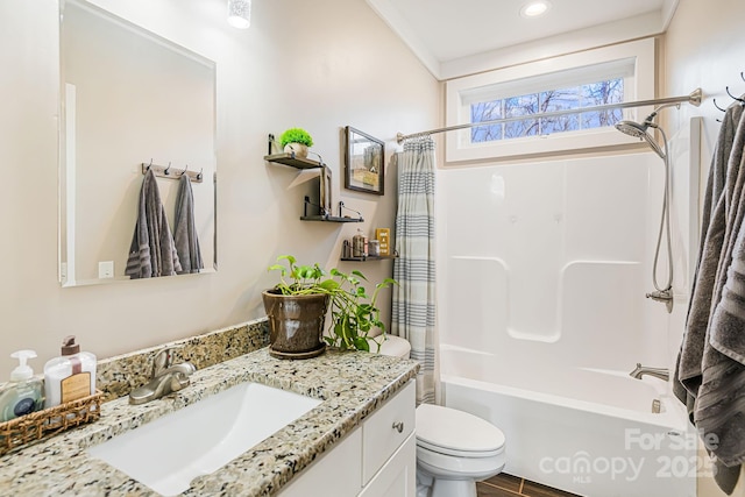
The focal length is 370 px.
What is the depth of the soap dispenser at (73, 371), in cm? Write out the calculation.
Opposite edges: (70, 336), (70, 402)
True size ≈ 13.9 cm
Size in the image = 402 − 336 = 66 px
Distance from the camera = focal length × true size ÷ size in the image = 370 × 13.9 ÷ 66 = 77.9 cm
